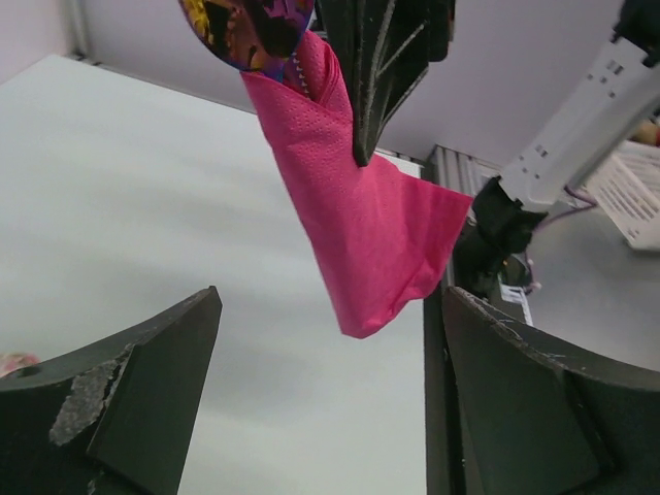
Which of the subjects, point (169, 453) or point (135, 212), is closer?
point (169, 453)

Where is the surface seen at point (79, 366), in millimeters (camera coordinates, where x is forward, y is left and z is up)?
(79, 50, -23)

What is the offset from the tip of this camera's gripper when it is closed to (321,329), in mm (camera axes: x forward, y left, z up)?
(340, 13, -78)

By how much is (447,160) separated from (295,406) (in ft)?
1.941

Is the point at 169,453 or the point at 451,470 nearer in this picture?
the point at 169,453

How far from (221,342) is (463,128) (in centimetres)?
63.4

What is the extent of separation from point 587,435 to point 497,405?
0.037 m

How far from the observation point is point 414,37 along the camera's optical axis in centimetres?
20.0

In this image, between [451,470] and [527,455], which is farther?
[451,470]

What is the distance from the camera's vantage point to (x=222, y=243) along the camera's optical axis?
1.754ft

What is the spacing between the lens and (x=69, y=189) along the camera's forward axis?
52.8 centimetres

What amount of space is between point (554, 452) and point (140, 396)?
8.7 centimetres

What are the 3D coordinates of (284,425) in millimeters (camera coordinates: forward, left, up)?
(406, 50, -177)

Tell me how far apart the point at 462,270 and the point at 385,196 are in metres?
0.439

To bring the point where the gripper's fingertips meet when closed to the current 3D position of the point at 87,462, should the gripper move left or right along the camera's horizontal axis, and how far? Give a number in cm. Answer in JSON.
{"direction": "left", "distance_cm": 4.2}

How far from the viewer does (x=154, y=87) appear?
727 mm

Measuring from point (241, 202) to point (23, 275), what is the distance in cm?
27.6

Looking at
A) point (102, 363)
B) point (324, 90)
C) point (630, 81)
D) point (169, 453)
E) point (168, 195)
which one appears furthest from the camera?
point (168, 195)

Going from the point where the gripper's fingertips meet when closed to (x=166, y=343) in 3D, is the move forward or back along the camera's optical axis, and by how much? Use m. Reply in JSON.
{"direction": "back", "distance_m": 0.045}

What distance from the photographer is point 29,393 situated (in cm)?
5.8

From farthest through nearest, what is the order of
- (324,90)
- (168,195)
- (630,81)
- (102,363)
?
(168,195) → (630,81) → (324,90) → (102,363)

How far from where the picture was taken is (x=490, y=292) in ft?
1.941

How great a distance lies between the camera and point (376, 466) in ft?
1.324

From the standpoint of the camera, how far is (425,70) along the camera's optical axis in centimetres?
20.8

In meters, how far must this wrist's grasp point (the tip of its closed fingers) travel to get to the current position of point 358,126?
0.075

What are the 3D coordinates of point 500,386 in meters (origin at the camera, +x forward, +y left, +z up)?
(0.099, -0.041, -0.033)

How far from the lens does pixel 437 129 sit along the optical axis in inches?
32.09
